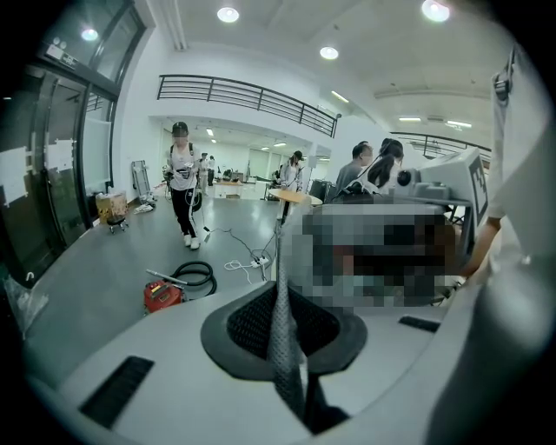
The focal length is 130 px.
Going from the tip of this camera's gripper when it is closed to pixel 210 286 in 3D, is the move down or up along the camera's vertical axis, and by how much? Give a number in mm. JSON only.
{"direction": "down", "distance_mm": 632}

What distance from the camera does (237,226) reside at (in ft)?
8.198

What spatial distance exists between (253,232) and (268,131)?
369.0 centimetres

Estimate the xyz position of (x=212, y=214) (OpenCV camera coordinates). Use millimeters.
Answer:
(-1522, -116, 2769)

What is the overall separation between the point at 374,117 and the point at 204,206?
8.671 metres

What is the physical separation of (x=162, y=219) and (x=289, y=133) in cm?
441.3

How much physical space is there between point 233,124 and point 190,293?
4.572 meters

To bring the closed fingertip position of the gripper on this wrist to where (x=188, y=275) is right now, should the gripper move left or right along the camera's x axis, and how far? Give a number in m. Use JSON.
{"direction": "left", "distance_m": 0.995}

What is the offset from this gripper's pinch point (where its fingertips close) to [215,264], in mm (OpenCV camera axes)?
(-786, 498, 1347)

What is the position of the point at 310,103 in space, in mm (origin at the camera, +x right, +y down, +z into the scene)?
(1145, -4323, 3900)

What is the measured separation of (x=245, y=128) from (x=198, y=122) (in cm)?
157.5

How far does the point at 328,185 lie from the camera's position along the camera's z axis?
434.7 cm

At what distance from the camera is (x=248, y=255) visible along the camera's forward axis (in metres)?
1.740

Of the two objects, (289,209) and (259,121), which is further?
(259,121)

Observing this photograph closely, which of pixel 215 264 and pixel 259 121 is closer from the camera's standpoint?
pixel 215 264

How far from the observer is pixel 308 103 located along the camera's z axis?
12.722 feet

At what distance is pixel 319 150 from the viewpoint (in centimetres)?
519.6

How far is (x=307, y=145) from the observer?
4.896 m

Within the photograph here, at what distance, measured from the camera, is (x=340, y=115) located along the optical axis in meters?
4.438

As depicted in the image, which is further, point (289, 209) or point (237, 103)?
point (237, 103)

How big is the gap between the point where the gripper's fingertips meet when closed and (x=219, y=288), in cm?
138.9

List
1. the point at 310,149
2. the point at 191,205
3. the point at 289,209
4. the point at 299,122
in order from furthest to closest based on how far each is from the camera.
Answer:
the point at 310,149 → the point at 299,122 → the point at 289,209 → the point at 191,205

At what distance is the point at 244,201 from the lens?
4.204 m

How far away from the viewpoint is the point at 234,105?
117.82 inches

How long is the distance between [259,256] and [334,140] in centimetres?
544.9

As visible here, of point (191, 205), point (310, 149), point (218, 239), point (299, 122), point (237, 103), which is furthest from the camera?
point (310, 149)

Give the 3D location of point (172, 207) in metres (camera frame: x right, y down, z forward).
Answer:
(-2.592, -0.292, 2.646)
